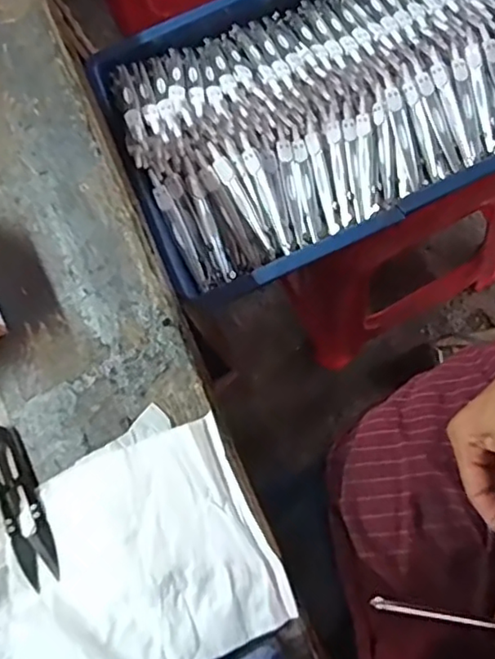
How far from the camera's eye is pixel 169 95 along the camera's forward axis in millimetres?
509

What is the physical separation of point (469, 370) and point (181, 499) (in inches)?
9.86

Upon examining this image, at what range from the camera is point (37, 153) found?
46.1 cm

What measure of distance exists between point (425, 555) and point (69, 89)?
1.439ft

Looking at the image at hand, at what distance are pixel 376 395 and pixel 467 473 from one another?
0.59 metres

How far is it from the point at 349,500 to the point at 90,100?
370mm

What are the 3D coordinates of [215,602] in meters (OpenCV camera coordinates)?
(-0.016, 0.154, 0.384)

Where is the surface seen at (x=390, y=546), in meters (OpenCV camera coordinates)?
(0.100, 0.146, 0.431)

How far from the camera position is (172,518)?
394mm

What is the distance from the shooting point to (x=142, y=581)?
0.39 meters

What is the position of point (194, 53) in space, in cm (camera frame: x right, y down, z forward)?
(-5.4, -27.3, 55.9)

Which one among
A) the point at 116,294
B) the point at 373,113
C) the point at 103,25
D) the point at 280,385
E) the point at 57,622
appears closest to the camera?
the point at 57,622

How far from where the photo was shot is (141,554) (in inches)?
15.44

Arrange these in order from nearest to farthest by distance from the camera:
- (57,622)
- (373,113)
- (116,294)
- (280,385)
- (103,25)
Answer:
(57,622)
(116,294)
(373,113)
(280,385)
(103,25)

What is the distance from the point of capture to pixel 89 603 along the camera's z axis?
0.40m

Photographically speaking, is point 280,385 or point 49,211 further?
point 280,385

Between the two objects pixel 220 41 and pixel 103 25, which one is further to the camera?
pixel 103 25

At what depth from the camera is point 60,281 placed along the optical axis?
17.37 inches

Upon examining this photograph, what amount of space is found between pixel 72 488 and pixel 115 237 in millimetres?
166

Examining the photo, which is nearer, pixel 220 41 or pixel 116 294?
pixel 116 294

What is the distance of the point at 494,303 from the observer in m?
0.95

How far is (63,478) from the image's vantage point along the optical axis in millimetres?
413

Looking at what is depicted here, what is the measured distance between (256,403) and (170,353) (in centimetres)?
60.0
